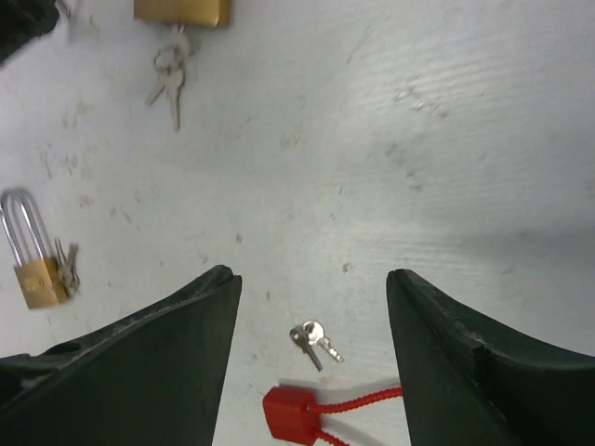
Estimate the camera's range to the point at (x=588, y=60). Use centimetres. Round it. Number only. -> 16
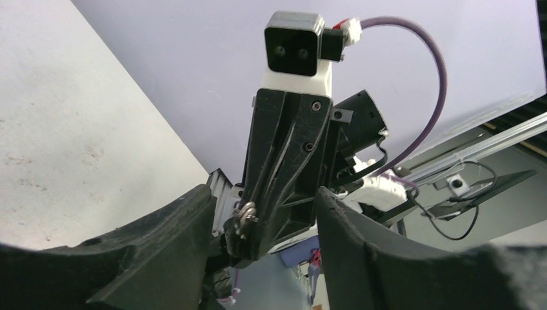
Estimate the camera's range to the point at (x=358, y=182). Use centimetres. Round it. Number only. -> 37
